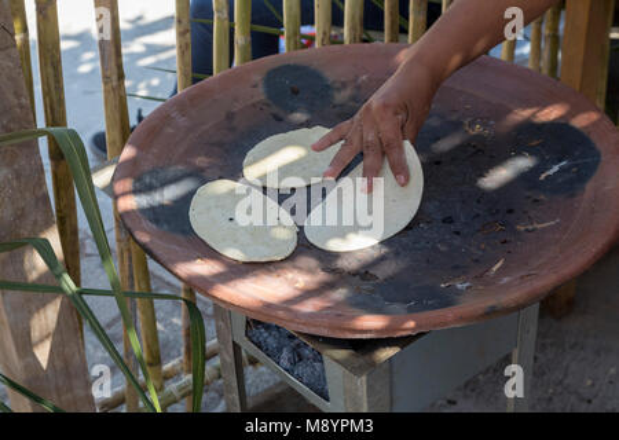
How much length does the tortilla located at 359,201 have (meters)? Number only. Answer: 0.18
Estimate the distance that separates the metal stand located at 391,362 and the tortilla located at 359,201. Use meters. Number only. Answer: 0.23
